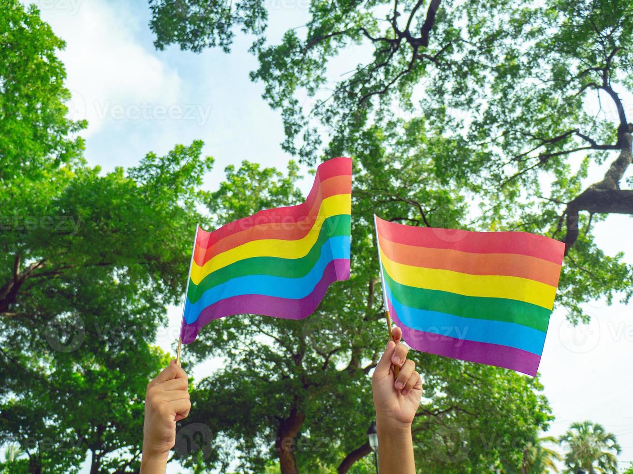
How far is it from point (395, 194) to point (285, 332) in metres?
6.63

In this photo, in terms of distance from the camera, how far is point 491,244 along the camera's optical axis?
15.1 ft

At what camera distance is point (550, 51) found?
12.1 meters

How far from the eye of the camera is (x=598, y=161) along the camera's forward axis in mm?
12758

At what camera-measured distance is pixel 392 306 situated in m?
4.40

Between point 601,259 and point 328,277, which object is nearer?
point 328,277

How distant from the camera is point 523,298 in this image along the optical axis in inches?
173

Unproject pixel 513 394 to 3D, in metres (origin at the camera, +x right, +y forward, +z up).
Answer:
(6.39, 17.36, -5.11)

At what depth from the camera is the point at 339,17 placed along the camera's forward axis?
43.8ft

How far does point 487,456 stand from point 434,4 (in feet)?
45.9

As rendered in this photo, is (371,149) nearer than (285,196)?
Yes

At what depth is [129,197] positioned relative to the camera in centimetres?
1244

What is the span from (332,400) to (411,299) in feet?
43.6

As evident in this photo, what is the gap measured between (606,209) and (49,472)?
2107 cm

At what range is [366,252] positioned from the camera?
15383 mm

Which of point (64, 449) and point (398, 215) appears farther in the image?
point (64, 449)

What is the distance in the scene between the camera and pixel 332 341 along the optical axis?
1677 cm

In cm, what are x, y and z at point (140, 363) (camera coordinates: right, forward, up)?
(-452, 1379, -327)

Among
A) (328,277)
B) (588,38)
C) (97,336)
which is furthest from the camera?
(97,336)

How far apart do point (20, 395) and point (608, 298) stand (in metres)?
16.7

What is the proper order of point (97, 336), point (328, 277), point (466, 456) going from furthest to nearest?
point (466, 456)
point (97, 336)
point (328, 277)

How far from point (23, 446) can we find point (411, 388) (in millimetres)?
18435

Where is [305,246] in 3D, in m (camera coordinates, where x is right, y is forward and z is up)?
(-0.10, 5.00, -0.09)
